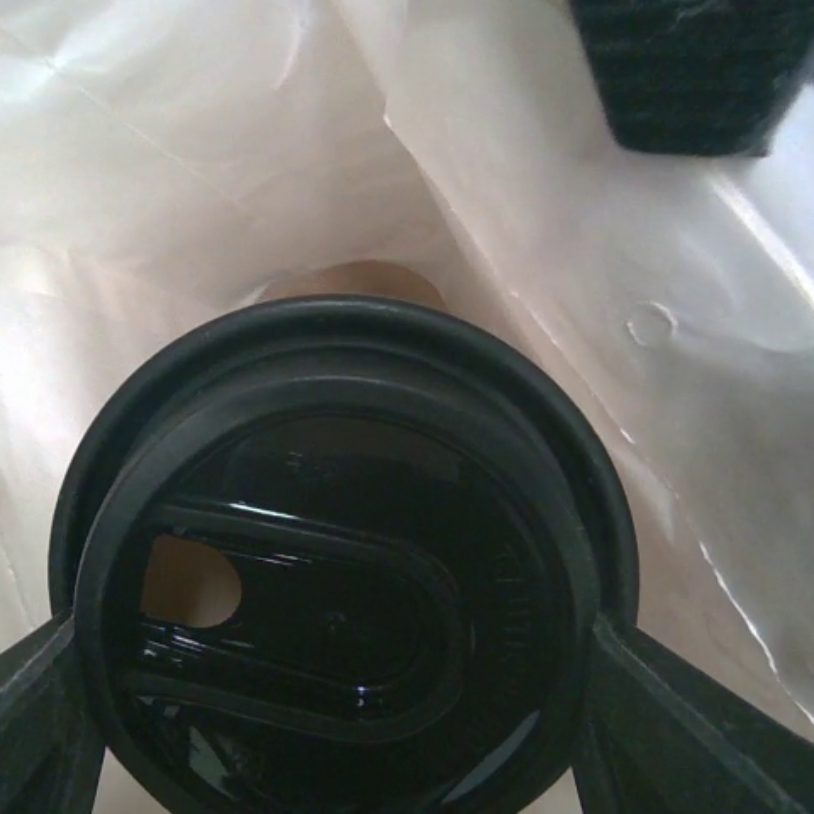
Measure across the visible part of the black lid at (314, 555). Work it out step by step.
Physical span: about 8.5 cm
Endpoints: (51, 555), (635, 555)
Apparent span = 635 - 51 = 584 px
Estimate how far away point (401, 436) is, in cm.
8.4
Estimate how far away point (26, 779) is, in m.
0.06
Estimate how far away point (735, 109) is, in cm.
6.7
